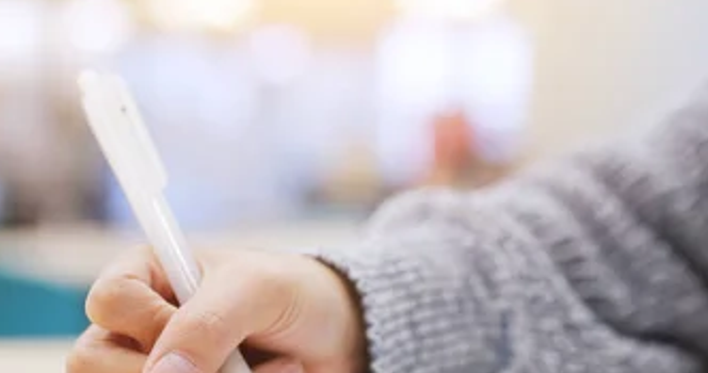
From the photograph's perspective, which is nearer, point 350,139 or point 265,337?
point 265,337

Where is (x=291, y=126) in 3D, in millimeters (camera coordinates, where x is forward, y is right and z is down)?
(4168, -196, -186)

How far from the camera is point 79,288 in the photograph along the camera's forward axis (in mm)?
1476

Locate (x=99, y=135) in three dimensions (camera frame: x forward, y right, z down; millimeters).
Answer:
(467, -88, -18)

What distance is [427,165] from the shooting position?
10.5 feet

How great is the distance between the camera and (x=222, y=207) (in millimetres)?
3581

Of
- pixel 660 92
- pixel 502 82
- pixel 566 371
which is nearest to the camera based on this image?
pixel 566 371

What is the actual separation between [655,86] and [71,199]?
1925 millimetres

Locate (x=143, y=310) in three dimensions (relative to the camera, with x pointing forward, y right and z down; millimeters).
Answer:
(445, -70, 41)

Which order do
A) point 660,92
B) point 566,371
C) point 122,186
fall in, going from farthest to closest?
point 660,92 > point 566,371 > point 122,186

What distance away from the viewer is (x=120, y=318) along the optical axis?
1.46 ft

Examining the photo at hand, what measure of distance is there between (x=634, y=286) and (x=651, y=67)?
5.21 feet

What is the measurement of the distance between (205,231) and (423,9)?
1051 millimetres

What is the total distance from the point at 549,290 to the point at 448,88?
3.37 m

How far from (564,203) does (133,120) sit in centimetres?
28

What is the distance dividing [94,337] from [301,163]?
11.9 ft

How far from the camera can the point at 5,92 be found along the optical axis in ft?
13.4

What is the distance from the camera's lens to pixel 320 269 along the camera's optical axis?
1.67ft

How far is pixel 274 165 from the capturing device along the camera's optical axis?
157 inches

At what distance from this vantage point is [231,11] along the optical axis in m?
4.00

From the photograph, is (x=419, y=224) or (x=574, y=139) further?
(x=574, y=139)

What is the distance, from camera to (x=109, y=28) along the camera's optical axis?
4.26 meters

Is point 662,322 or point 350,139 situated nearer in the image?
point 662,322
